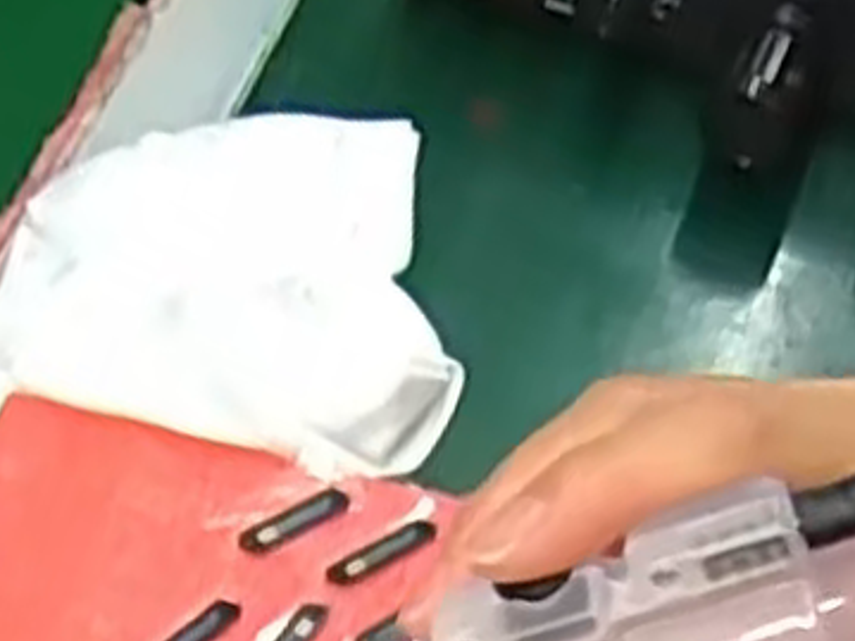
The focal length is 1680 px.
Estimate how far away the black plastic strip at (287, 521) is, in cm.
39.1
